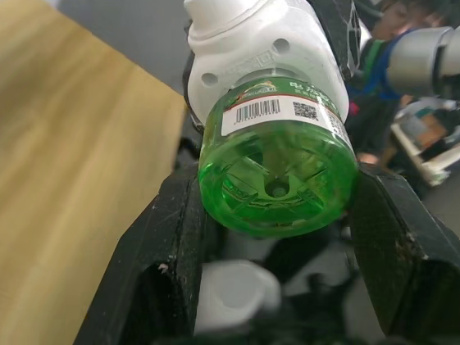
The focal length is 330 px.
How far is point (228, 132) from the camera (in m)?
0.08
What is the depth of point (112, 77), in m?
0.51
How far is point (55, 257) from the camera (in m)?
0.29
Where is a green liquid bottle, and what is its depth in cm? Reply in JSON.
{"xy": [277, 173], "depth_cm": 8.4}
